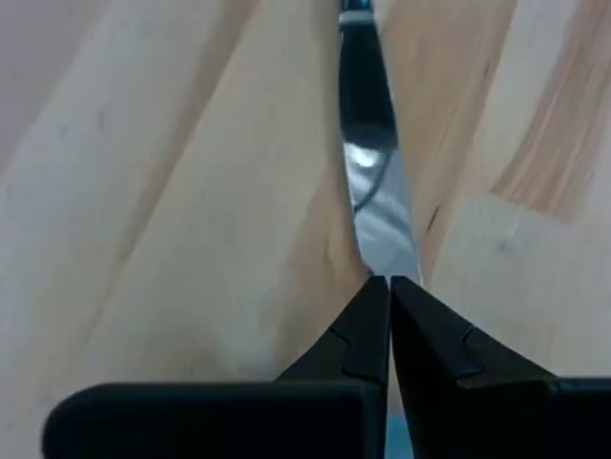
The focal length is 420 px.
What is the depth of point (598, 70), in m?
0.15
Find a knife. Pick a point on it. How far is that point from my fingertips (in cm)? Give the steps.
Where the fingertips would meet: at (397, 297), depth ~ 10.9 cm
Knife: at (374, 161), depth ~ 13.2 cm
Ahead = object depth - fingertip depth = 13.2 - 10.9 = 2.3 cm
Right of the fingertips ~ -0.5 cm
Down from the fingertips ~ -3.9 cm
Distance = sqrt(ahead**2 + right**2 + down**2) = sqrt(2.3**2 + (-0.5)**2 + (-3.9)**2) = 4.6 cm
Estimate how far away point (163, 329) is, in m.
0.12
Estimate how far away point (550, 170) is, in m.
0.14
